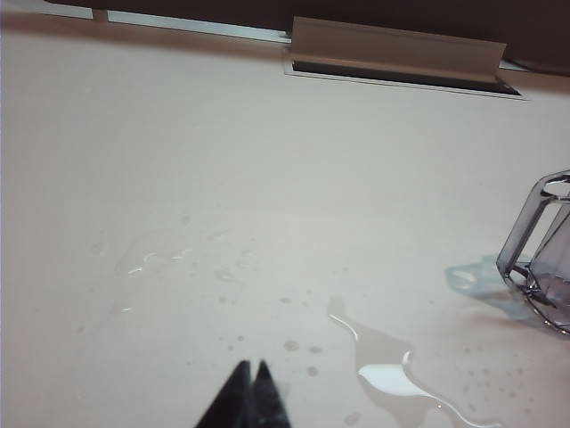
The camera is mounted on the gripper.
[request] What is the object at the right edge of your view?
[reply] A clear mug with a handle
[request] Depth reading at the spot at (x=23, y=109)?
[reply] 16.2 inches.
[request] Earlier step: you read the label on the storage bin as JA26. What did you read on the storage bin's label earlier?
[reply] JA26
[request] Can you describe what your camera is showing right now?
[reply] A pale tabletop with spilled clear liquid and scattered drops, a clear glass-like mug partly in view on the right, and a dark gripper tip at the bottom edge.
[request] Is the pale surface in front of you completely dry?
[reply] No, there is liquid spilled on it.
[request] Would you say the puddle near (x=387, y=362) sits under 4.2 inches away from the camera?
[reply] no
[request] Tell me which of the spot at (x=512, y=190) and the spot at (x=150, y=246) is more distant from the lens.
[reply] The spot at (x=512, y=190).
